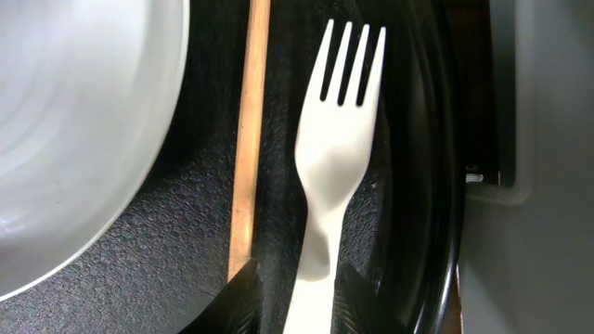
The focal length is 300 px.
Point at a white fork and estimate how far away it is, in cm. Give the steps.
Location: (339, 139)
Opposite edges: (298, 174), (359, 184)
Size in pixels = √((359 - 298)² + (184 - 174)²) = 62 px
Physical size ≈ 2.1 cm
Depth = focal length · physical size / size in pixels = 300 · 2.1 / 62 = 10.2 cm
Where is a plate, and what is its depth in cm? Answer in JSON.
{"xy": [75, 121], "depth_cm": 10.0}
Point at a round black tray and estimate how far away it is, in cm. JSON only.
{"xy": [186, 236], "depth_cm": 11.1}
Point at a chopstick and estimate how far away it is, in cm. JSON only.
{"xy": [248, 139], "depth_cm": 10.2}
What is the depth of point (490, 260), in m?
0.098
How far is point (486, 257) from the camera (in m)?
0.099
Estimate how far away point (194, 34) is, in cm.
10.0
